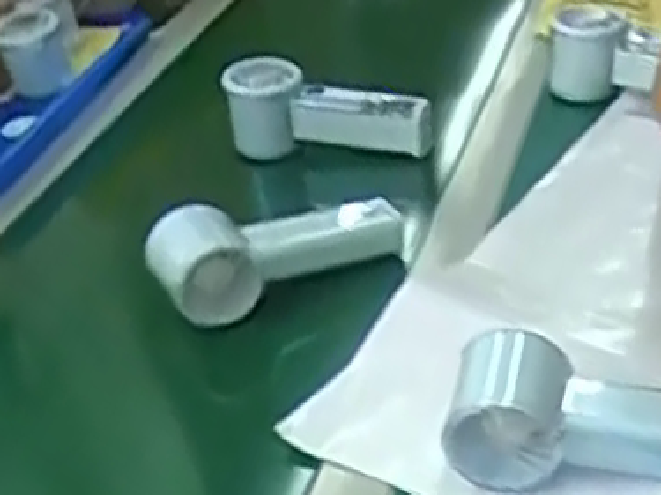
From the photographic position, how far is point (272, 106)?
81.8 cm

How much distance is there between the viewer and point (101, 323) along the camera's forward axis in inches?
48.10

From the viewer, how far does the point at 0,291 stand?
111.5 centimetres

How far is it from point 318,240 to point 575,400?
230 millimetres

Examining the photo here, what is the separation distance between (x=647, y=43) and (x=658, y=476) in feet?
1.29

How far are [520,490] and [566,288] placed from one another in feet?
0.54

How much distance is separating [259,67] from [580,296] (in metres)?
0.30

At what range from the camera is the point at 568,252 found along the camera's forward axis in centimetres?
70.9

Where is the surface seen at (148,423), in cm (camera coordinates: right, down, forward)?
(-19.9, 19.4, 132.0)

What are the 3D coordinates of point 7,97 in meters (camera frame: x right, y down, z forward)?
(-0.257, -0.118, 0.992)

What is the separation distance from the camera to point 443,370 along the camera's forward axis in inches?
25.03

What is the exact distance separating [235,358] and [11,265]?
1.473 feet

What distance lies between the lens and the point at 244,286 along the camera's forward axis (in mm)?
690

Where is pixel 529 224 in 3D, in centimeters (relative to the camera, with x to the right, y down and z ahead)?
(12.3, -1.4, 73.5)

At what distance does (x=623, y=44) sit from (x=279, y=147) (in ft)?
0.81

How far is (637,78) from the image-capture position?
853 millimetres

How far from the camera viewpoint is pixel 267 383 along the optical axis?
28.66 inches

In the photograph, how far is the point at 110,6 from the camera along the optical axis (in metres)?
1.02
